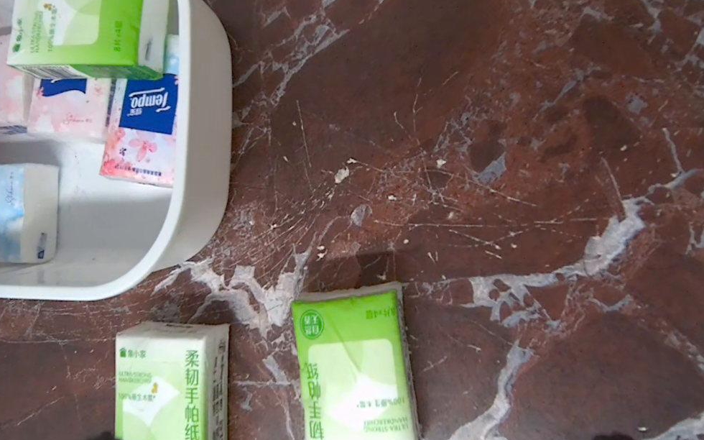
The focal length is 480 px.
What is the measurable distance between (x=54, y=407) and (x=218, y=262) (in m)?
0.133

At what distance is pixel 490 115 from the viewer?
9.39 inches

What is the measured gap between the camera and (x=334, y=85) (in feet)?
0.850

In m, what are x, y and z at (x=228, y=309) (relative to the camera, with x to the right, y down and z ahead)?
(-0.068, 0.045, 0.274)

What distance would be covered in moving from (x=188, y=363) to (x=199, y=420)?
0.085ft

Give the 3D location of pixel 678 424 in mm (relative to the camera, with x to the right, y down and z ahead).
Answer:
(143, 83, 219)

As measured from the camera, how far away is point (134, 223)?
28.2cm

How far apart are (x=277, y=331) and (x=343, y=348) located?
0.178ft

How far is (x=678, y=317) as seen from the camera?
8.62 inches

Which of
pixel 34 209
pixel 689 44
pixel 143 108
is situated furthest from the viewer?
pixel 34 209

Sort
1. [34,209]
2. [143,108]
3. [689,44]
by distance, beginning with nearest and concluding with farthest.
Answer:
[689,44], [143,108], [34,209]

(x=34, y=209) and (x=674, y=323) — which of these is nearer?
(x=674, y=323)

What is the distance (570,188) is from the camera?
0.754 ft

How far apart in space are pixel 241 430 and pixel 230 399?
1.6 centimetres

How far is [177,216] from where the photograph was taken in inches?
8.24

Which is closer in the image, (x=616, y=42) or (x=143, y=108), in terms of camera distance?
(x=616, y=42)

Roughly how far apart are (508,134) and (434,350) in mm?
106

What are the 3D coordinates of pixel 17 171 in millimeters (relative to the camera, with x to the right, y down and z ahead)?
(-188, -26, 272)

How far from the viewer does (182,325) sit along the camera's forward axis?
0.279m

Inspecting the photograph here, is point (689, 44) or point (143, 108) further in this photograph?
point (143, 108)

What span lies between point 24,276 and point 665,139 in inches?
12.52

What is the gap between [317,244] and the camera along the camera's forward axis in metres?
0.261

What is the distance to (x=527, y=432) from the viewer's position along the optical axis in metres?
0.235
